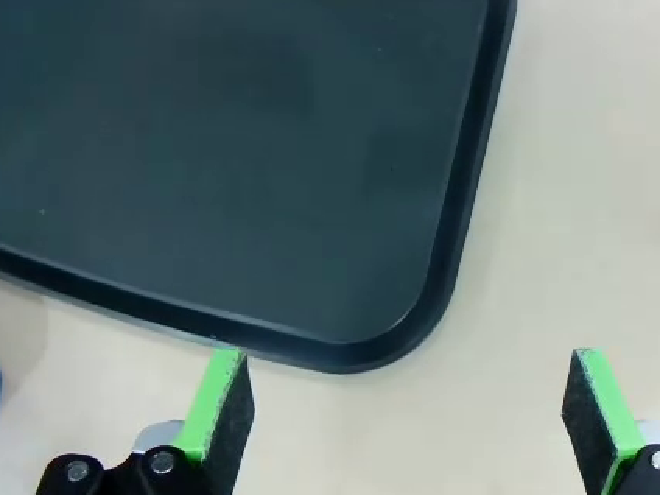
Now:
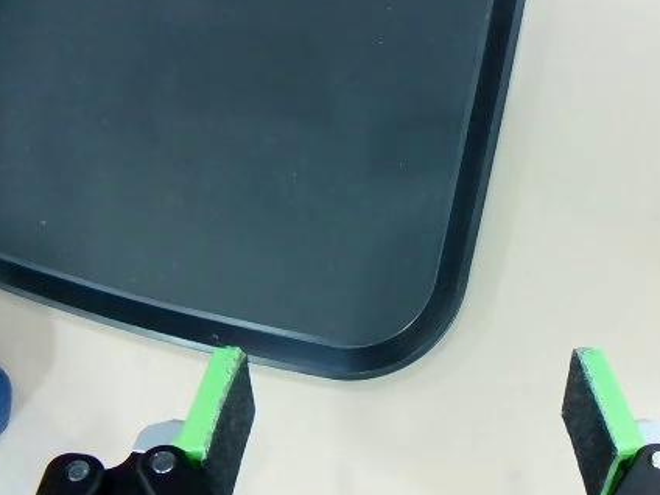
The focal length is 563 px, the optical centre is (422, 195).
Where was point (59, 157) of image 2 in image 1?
[61, 150]
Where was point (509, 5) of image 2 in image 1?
[501, 19]
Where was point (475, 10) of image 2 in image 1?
[468, 23]
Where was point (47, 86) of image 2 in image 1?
[52, 80]
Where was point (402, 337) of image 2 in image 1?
[391, 333]
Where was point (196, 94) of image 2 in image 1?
[199, 93]
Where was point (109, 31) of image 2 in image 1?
[116, 30]
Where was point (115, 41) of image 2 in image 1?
[122, 39]
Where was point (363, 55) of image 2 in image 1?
[361, 62]
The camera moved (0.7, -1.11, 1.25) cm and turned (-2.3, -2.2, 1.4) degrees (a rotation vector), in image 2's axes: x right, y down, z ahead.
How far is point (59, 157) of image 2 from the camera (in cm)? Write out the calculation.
Match in image 1: (61, 150)
Lens distortion: too large to triangulate
Depth ≈ 27.1 cm
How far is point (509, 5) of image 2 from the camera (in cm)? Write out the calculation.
Match in image 1: (501, 19)
Lens distortion: too large to triangulate
Depth ≈ 28.3 cm
